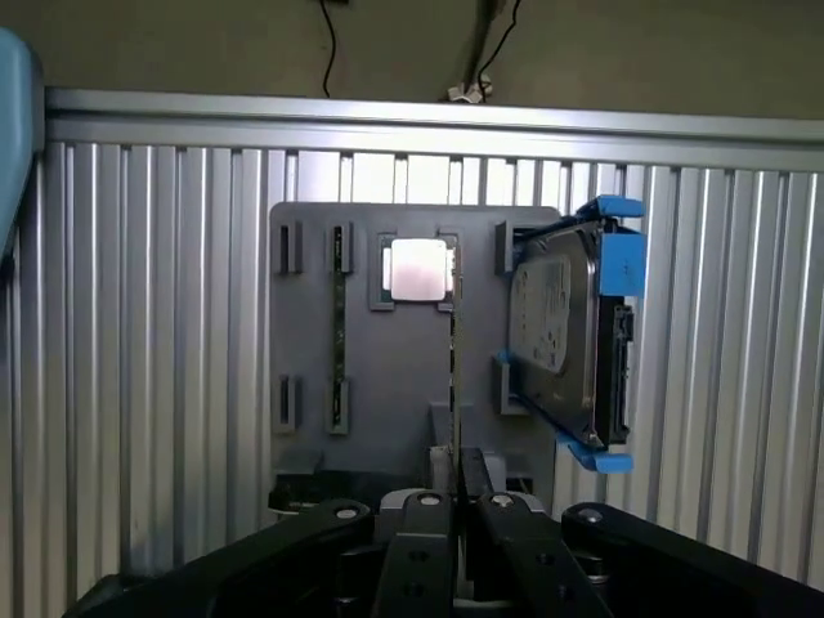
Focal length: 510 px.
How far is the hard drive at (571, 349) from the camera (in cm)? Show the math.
Actual size ≈ 10.7 cm
Opposite edges: (564, 430), (584, 208)
Size in the image = sqrt((584 - 564)^2 + (430 - 208)^2) = 223 px
Depth = focal length * actual size / size in the image = 510 * 10.7 / 223 = 24.5 cm
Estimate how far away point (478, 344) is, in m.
0.365
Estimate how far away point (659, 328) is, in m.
0.373
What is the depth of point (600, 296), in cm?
21.5
